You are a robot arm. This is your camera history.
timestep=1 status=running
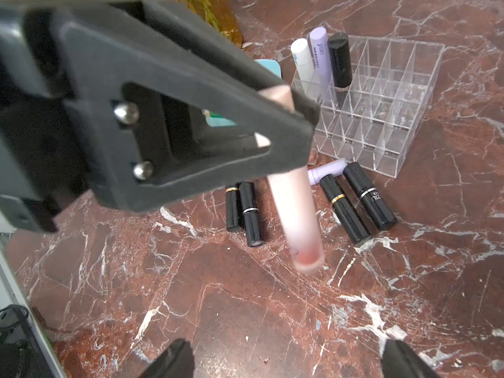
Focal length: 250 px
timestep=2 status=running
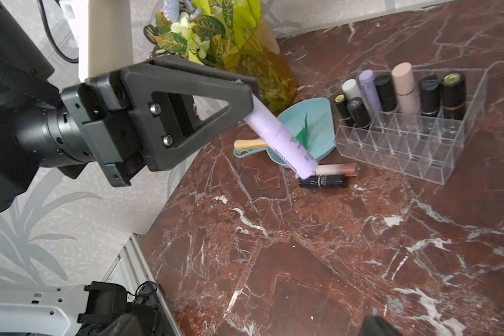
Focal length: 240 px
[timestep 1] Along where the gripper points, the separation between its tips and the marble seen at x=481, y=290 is 10.2 centimeters.
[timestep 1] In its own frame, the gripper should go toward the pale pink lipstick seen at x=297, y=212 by 0.4 centimeters right and 3.1 centimeters up.
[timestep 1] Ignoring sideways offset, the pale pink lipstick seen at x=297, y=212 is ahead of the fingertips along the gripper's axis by 4.4 centimeters.
